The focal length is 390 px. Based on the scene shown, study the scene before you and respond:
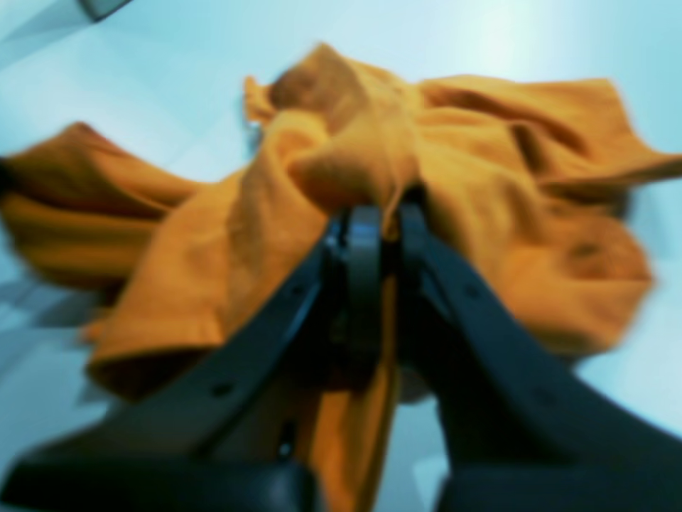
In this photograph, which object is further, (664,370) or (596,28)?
(596,28)

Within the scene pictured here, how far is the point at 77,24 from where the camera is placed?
51.2 centimetres

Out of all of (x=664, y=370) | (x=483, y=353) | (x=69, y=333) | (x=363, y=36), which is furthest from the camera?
(x=363, y=36)

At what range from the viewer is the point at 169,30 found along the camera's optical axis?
44.6 cm

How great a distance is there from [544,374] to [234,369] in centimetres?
5.0

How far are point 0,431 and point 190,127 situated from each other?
0.233 meters

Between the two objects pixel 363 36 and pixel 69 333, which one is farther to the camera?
pixel 363 36

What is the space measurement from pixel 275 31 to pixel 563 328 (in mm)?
391

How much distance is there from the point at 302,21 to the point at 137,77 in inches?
6.74

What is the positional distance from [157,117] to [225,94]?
61 mm

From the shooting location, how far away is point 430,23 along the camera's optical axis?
344mm

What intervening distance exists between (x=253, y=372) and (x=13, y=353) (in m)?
0.246

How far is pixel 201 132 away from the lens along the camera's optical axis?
1.063 ft

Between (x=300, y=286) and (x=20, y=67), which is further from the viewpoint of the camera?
(x=20, y=67)

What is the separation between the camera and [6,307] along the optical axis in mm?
257

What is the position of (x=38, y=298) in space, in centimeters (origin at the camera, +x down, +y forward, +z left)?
(2.6, 25.5, 18.3)

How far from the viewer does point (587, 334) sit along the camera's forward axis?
0.445ft

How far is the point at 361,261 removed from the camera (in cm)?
9.5

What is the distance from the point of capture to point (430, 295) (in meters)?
0.083

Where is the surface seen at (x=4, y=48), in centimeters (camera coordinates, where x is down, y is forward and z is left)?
(-25.7, 51.6, 41.3)

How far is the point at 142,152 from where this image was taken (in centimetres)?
32.5

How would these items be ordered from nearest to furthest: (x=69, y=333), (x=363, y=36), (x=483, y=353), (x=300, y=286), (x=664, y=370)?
1. (x=483, y=353)
2. (x=300, y=286)
3. (x=664, y=370)
4. (x=69, y=333)
5. (x=363, y=36)

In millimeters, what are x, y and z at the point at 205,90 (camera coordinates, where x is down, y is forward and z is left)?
(-147, 360, 119)
